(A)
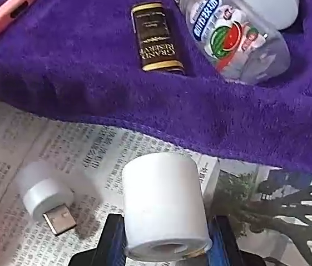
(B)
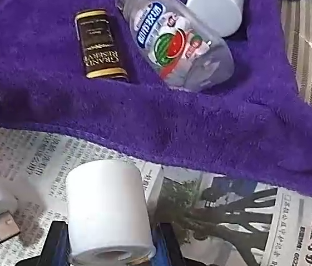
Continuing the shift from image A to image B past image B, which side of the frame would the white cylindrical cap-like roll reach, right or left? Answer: left
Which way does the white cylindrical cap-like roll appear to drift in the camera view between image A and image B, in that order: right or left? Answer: left
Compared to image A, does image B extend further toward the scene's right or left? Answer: right
